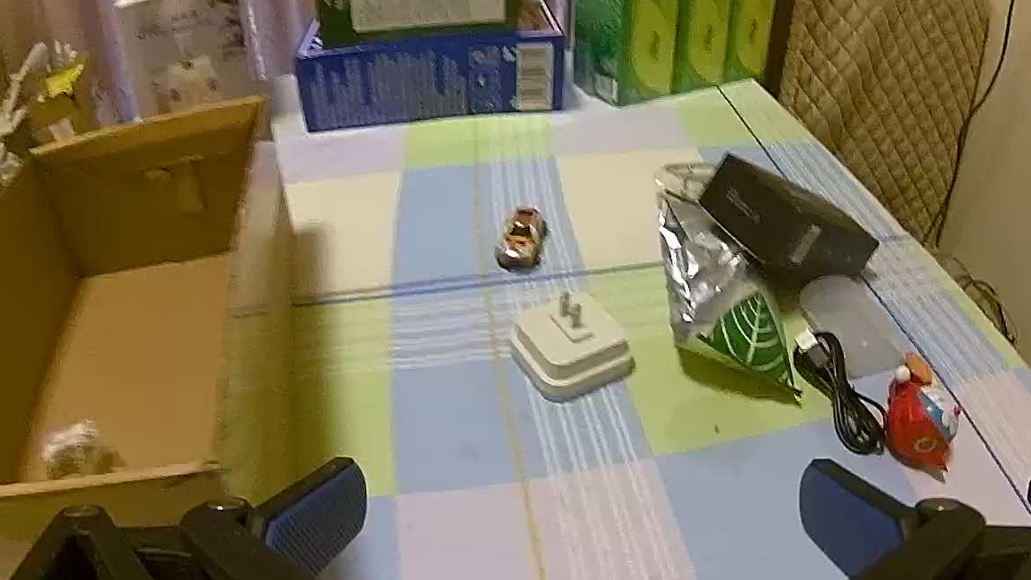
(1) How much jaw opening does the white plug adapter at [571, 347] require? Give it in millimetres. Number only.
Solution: 66
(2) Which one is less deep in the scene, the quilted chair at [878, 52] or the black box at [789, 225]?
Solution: black box
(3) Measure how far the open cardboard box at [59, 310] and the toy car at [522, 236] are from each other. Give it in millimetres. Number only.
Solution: 385
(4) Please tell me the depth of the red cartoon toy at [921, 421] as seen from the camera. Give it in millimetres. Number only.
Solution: 346
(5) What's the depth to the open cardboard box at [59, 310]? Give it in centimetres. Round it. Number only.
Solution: 41
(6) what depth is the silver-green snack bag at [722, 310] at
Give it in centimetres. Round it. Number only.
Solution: 41
